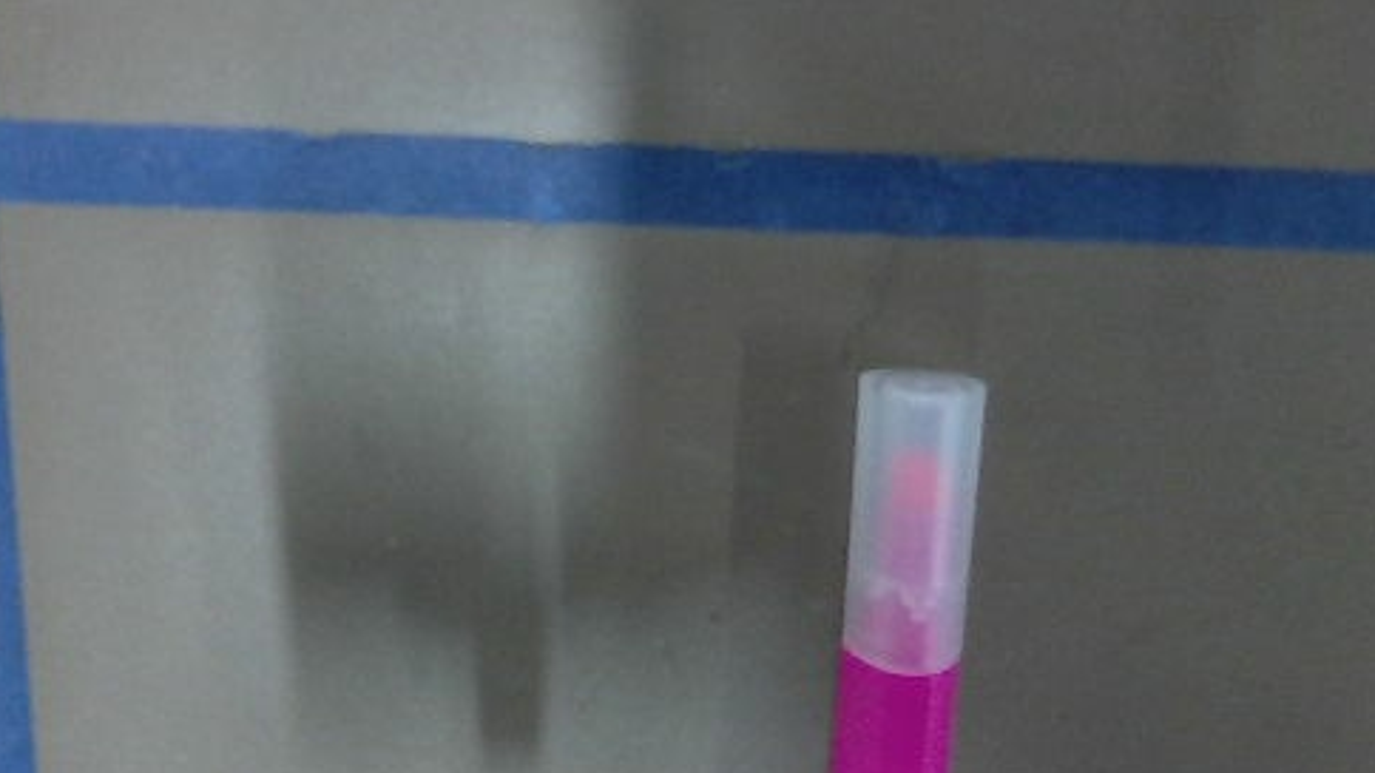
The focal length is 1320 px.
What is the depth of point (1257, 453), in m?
0.173
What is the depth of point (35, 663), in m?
0.176
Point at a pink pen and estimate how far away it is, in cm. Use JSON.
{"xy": [916, 419], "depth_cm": 16.4}
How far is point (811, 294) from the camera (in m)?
0.167
